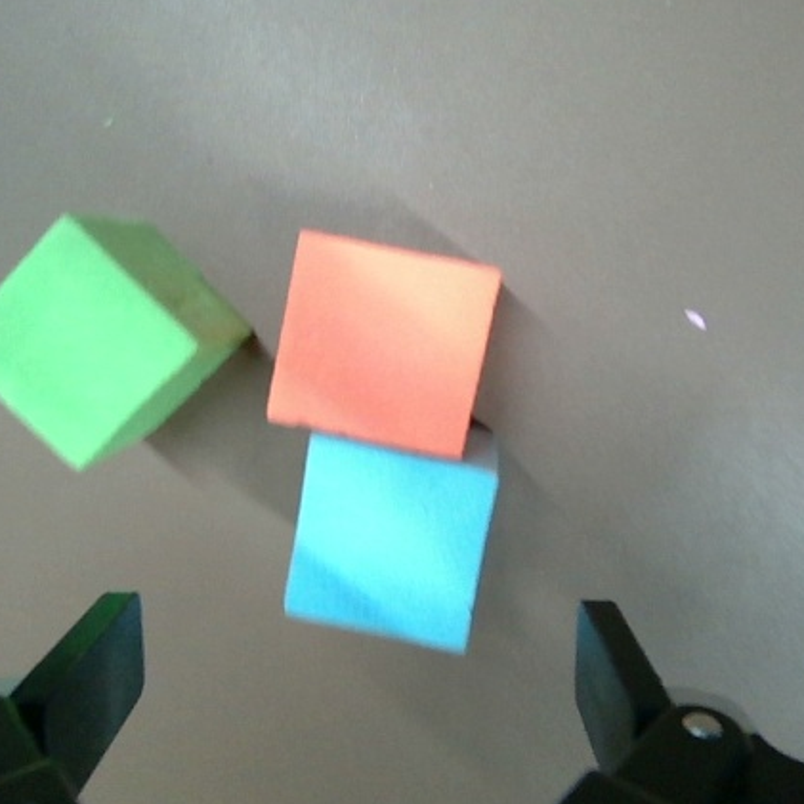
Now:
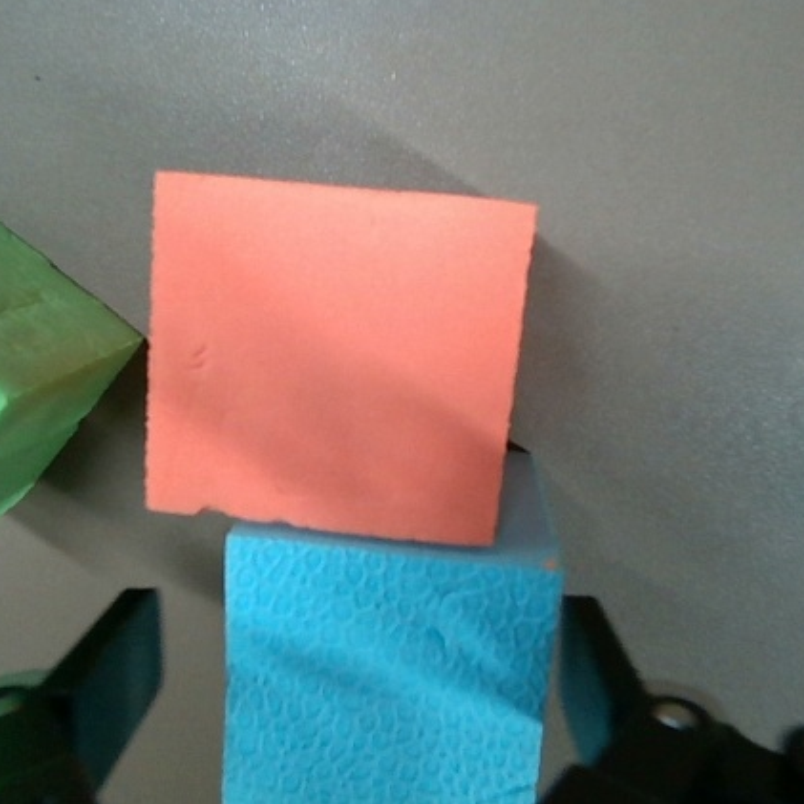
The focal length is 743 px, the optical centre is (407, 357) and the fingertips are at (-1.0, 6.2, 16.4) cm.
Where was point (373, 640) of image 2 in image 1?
[389, 505]
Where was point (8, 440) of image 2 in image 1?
[184, 374]
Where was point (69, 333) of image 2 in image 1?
[216, 318]
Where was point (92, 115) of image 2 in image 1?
[241, 189]
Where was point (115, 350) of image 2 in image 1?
[238, 333]
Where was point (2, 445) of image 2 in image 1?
[181, 376]
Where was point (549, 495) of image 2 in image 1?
[502, 458]
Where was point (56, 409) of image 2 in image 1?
[204, 364]
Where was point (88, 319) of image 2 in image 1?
[224, 312]
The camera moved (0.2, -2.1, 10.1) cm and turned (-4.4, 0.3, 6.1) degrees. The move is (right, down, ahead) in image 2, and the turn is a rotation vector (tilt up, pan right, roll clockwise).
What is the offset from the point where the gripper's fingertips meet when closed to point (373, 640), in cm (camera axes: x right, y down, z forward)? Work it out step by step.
Same point in image 1: (389, 505)
Lens distortion: small
With the camera's turn undone = (389, 505) rotated by (4.4, -0.3, -6.1) degrees = (398, 448)
Disparity in y = 448 - 640 = -192 px
Pixels from centre = 448 - 357 = 91 px
Depth = (focal length × move down - pixels from centre × move ahead) / disparity = (743 × (-2.1) - 91 × 10.1) / (-192) = (-1560.3 - 919.1) / (-192) = -2479.4 / (-192) = 12.9 cm
Right of the camera = (x - centre x) × depth / focal length = (373 - 407) × 12.9 / 743 = -0.6 cm
Down from the camera = (y - centre y) × depth / focal length = (640 - 357) × 12.9 / 743 = 4.9 cm
Offset = (right, down, depth) - fingertips = (-0.6, 4.9, 12.9) - (-1.0, 6.2, 16.4) = (0.4, -1.3, -3.5) cm
Between the fingers? maybe
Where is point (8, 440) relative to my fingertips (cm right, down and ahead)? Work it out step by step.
Same point in image 1: (184, 374)
Lens distortion: small
With the camera's turn undone = (184, 374) rotated by (4.4, -0.3, -6.1) degrees = (180, 341)
Disparity in x = 180 - 8 = 172 px
Pixels from centre = 180 - 407 = -227 px
Depth = (focal length × move right - pixels from centre × move ahead) / disparity = (743 × 0.2 - (-227) × 10.1) / 172 = (148.6 - (-2292.7)) / 172 = 2441.3 / 172 = 14.2 cm
Right of the camera = (x - centre x) × depth / focal length = (8 - 407) × 14.2 / 743 = -7.6 cm
Down from the camera = (y - centre y) × depth / focal length = (440 - 357) × 14.2 / 743 = 1.6 cm
Offset = (right, down, depth) - fingertips = (-7.6, 1.6, 14.2) - (-1.0, 6.2, 16.4) = (-6.6, -4.6, -2.2) cm
Between the fingers? no
